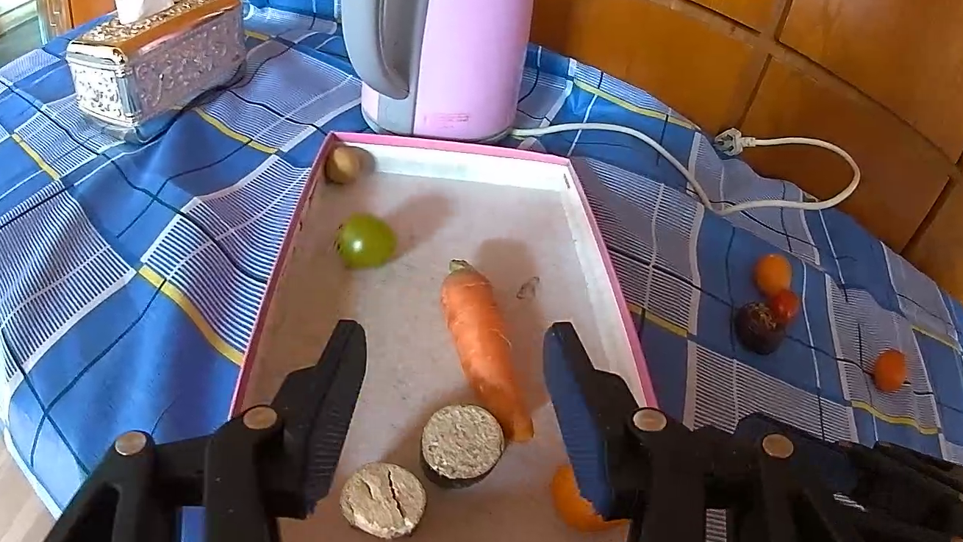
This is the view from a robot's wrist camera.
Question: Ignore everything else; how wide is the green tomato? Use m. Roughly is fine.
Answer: 0.04 metres

